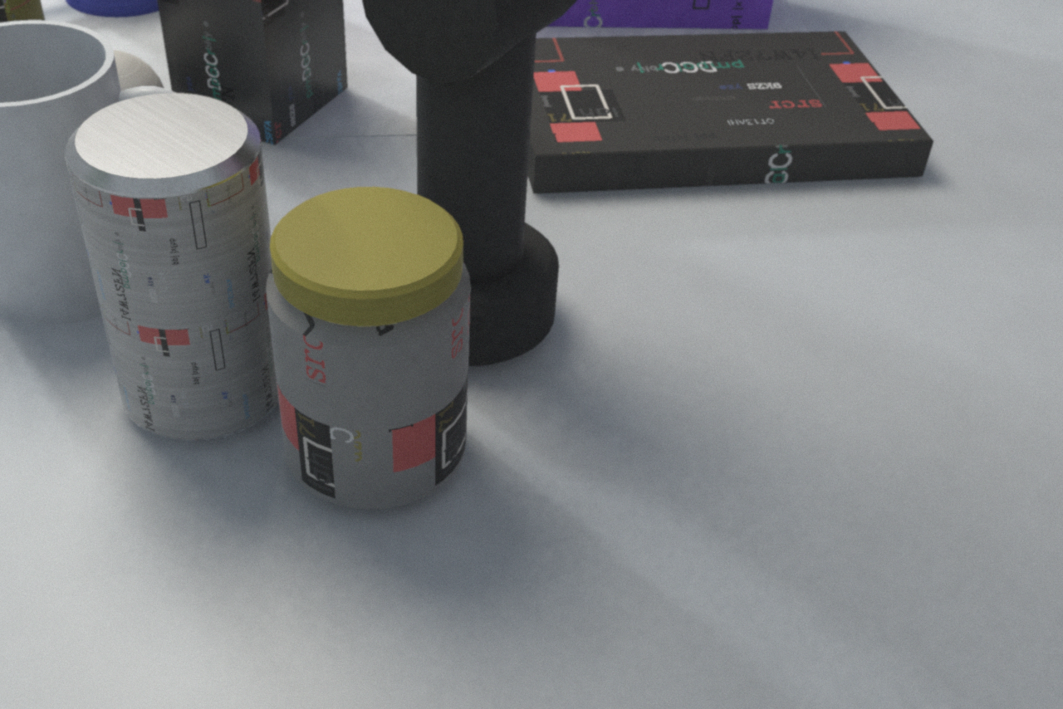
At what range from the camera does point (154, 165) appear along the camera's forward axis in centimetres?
39.6

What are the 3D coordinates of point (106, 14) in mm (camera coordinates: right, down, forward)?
(-267, -214, 744)

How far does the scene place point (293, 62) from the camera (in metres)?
0.630

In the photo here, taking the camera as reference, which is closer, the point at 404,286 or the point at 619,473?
the point at 404,286

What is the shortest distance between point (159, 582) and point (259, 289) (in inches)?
4.38

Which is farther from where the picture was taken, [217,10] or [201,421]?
[217,10]

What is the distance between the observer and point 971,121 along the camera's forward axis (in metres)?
0.704

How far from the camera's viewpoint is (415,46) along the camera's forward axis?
0.426 meters

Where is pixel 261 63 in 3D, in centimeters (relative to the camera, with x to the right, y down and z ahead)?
(-13.9, -15.0, 60.9)

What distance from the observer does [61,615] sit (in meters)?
0.403

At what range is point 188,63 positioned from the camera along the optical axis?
0.631 metres

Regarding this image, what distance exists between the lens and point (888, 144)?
24.92 inches

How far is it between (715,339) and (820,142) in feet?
0.512

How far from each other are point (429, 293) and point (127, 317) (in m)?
0.119

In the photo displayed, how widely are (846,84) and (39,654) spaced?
51.6 centimetres

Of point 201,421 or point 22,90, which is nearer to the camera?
point 201,421

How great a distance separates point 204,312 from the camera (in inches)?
16.75
